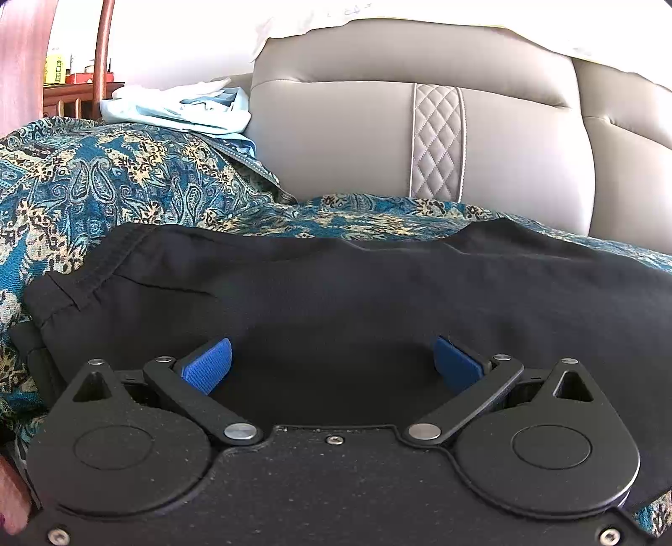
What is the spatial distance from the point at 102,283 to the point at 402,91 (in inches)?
20.31

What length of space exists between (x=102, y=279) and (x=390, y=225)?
0.30m

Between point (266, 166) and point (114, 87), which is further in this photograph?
point (114, 87)

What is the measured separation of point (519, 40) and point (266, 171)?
56.4cm

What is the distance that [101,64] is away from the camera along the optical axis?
41.3 centimetres

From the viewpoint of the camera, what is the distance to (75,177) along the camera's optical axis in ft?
0.76

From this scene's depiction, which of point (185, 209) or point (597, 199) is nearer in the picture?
point (185, 209)

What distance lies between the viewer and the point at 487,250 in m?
0.25

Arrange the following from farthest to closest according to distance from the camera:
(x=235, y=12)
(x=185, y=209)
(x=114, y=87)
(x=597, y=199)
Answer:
1. (x=114, y=87)
2. (x=235, y=12)
3. (x=597, y=199)
4. (x=185, y=209)

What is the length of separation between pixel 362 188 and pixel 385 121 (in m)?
0.12

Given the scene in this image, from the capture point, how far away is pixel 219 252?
0.23m

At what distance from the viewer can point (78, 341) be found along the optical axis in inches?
5.41

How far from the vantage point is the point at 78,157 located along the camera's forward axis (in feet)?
0.82

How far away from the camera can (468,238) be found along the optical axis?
10.16 inches

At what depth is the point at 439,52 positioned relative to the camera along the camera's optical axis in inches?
18.19

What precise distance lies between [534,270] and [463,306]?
0.298 feet

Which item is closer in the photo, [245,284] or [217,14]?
[245,284]

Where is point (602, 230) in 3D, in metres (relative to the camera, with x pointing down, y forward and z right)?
(-0.064, 0.436, 0.517)

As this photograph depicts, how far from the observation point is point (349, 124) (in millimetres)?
492

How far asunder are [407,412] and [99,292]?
21.0cm

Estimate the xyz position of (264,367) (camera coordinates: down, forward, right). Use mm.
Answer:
(49, 140, -33)

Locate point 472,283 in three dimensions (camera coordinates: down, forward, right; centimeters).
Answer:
(1.4, 20.4, 9.7)

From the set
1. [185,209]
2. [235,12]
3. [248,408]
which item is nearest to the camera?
[248,408]
